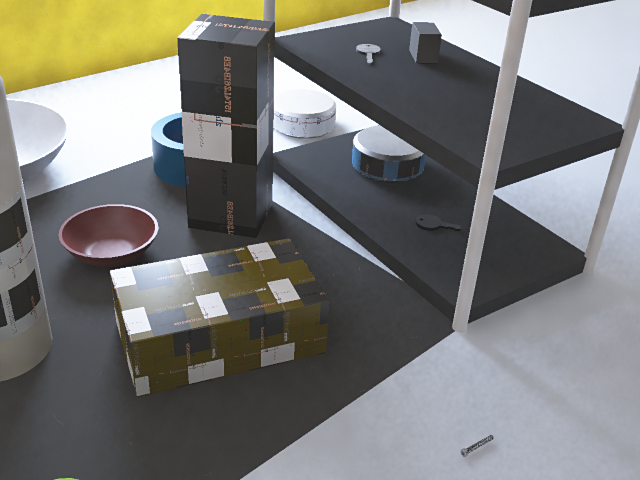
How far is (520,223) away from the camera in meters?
0.828

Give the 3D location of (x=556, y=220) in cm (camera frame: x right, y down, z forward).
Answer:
(26.3, -2.2, 87.0)

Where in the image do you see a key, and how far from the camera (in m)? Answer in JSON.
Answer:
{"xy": [368, 51], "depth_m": 0.823}

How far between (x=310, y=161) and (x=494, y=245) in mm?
248

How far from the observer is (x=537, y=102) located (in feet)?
2.431

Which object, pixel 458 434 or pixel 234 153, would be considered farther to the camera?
pixel 234 153

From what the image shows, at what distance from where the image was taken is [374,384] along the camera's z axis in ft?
2.112

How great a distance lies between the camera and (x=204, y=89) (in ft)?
2.391

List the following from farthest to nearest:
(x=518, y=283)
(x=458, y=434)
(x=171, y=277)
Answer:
1. (x=518, y=283)
2. (x=171, y=277)
3. (x=458, y=434)

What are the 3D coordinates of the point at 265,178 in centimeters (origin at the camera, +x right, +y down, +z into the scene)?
(-5.7, -6.4, 81.3)

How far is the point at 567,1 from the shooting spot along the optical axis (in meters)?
0.569

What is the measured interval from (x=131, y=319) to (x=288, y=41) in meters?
0.381

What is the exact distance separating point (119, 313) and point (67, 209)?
24.8 cm

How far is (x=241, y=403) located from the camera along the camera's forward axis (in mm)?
619

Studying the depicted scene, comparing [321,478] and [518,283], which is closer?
[321,478]

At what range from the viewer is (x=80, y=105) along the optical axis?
105.6 centimetres

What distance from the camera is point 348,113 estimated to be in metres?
1.075

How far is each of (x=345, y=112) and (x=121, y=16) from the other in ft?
1.180
